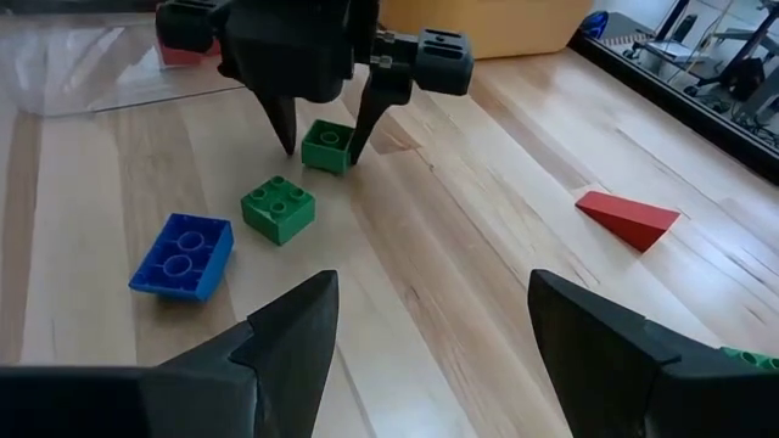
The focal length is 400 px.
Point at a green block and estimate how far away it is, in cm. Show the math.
Position in the image: (280, 206)
Endpoints: (255, 228), (301, 190)
Apparent span = sqrt((301 - 255)**2 + (228 - 190)**2) = 60 px
Physical span ~ 3.6 cm
Distance = focal length * physical span / apparent span = 400 * 3.6 / 60 = 24.0 cm
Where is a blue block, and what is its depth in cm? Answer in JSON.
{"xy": [179, 271], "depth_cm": 20.2}
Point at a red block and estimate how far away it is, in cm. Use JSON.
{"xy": [637, 220], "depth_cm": 28.3}
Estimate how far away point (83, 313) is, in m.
0.196
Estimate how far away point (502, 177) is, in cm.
32.4
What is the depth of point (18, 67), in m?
0.325
